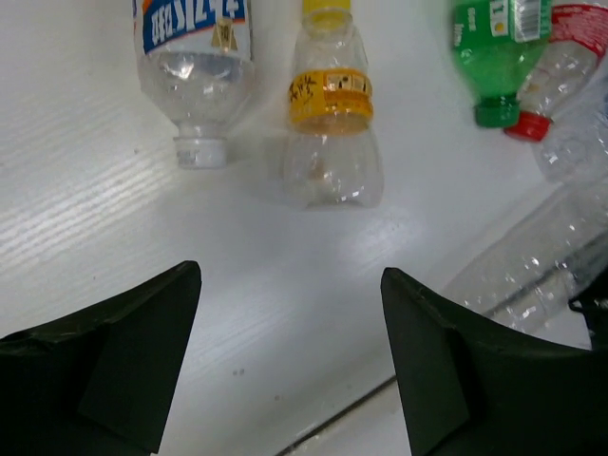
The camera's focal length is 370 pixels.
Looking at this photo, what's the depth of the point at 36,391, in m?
Approximately 0.061 m.
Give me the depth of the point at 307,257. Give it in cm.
Approximately 29.1 cm.
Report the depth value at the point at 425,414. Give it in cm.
Approximately 9.6 cm.
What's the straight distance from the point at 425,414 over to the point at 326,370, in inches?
Approximately 8.8 in.
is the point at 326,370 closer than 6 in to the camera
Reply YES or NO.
NO.
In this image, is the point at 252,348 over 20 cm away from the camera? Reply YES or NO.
YES.
